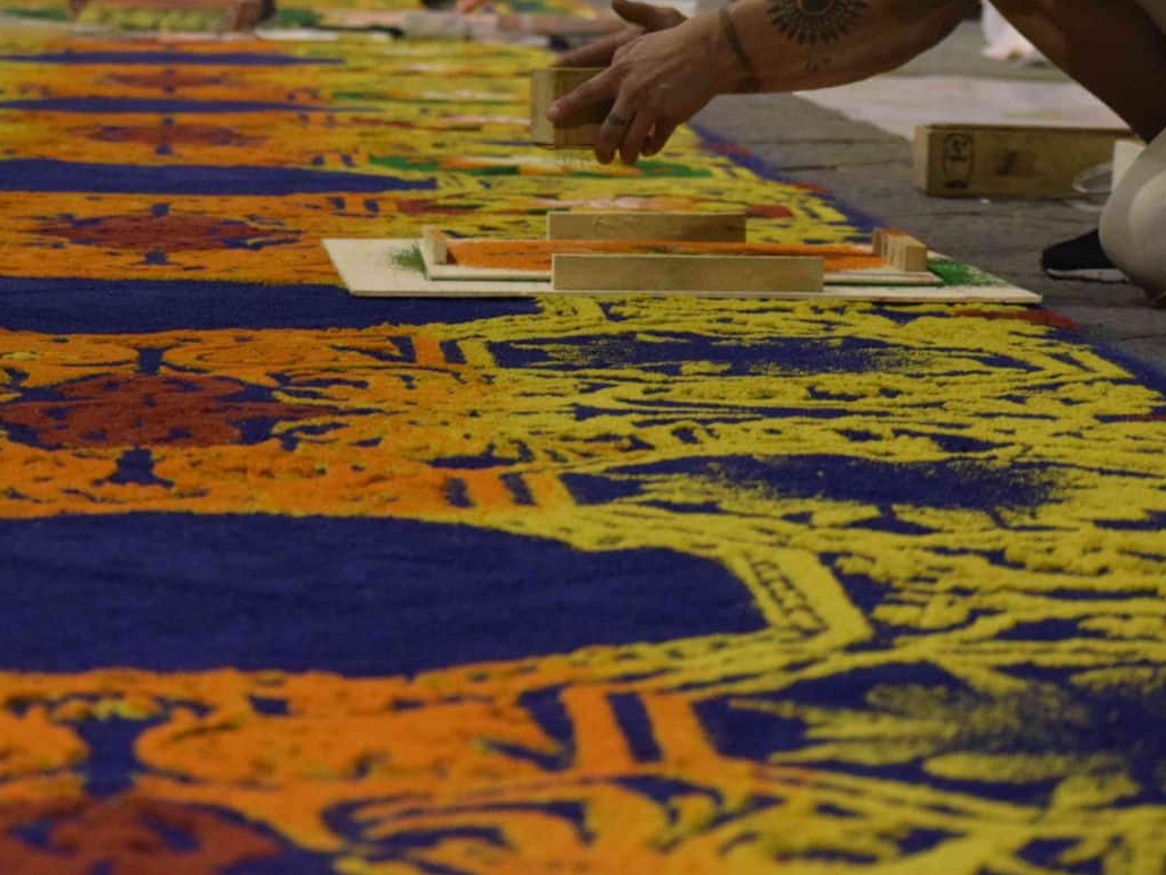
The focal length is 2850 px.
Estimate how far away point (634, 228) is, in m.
3.721
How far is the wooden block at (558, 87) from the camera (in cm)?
367.0
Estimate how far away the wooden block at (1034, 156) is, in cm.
468.0
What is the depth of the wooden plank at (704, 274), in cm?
354.7
